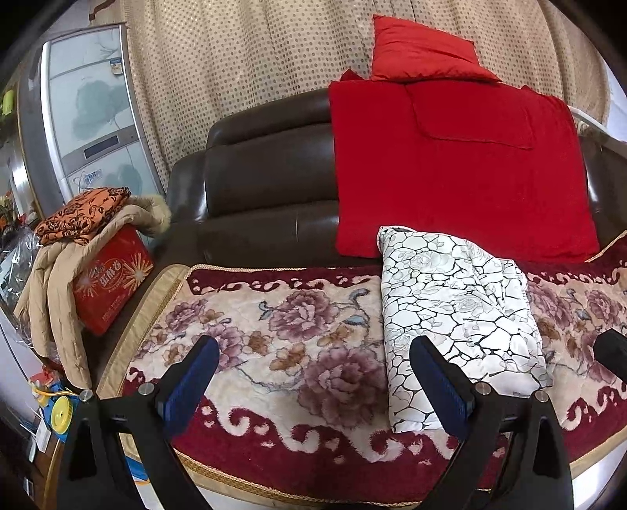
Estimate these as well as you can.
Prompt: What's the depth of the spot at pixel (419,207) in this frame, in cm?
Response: Depth: 53.2 cm.

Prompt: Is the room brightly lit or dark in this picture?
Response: Brightly lit

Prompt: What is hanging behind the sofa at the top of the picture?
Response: It is a beige patterned curtain.

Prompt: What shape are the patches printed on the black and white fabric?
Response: They are irregular, many-sided shapes, like cracked stone.

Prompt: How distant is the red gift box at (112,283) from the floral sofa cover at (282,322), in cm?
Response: I get 47.6 cm.

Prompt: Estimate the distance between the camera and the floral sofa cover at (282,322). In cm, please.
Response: 45.6 cm or so.

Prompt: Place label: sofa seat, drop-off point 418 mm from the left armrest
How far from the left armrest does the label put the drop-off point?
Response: 418 mm

